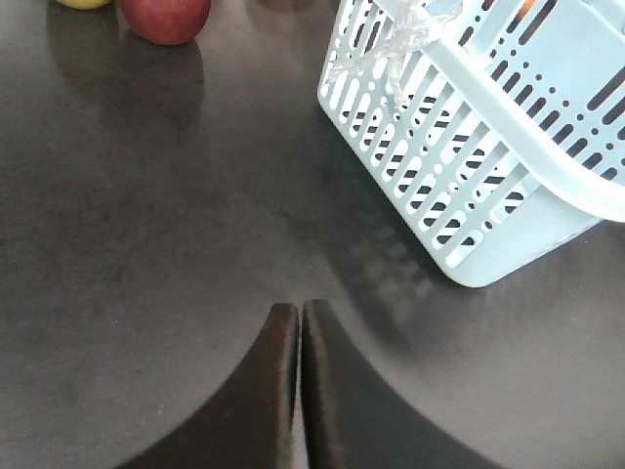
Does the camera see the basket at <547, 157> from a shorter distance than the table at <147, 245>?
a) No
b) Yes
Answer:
b)
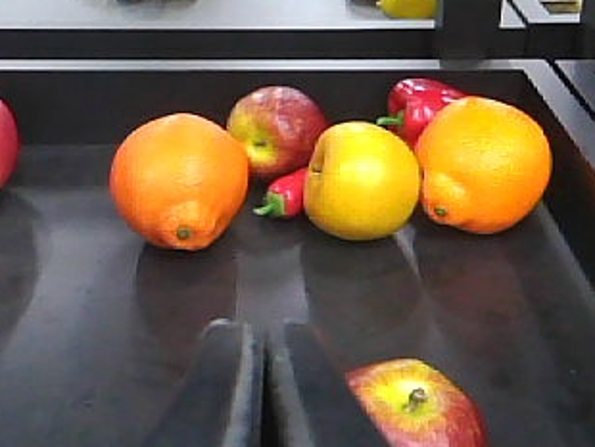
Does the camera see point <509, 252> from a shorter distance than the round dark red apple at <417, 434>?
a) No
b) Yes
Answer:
a)
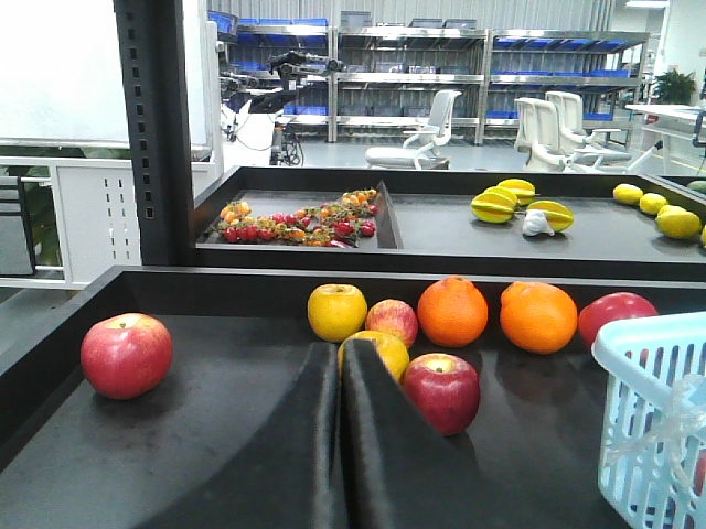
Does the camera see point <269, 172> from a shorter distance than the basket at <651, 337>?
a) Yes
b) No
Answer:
b)
